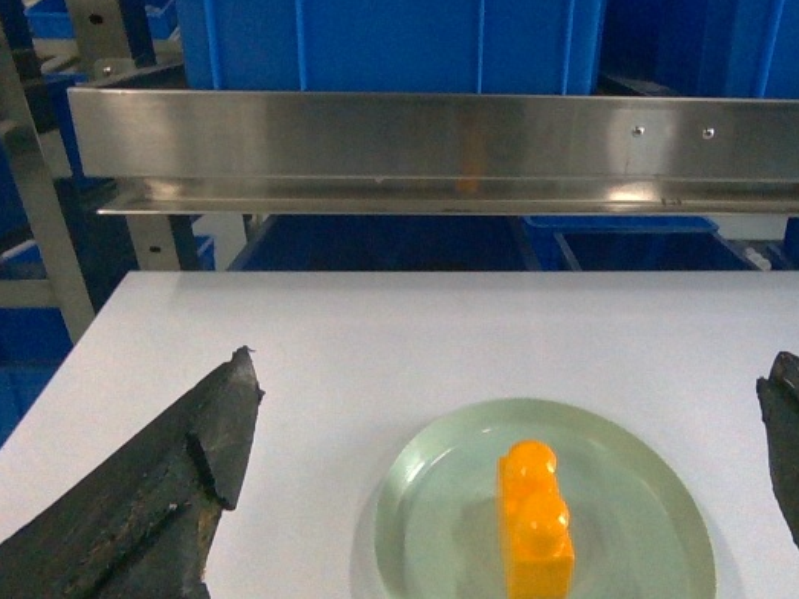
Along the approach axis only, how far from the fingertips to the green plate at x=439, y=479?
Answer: About 17.5 cm
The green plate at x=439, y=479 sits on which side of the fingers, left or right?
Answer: Left
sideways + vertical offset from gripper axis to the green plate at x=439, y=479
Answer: Left 1.5 cm; down 24.4 cm
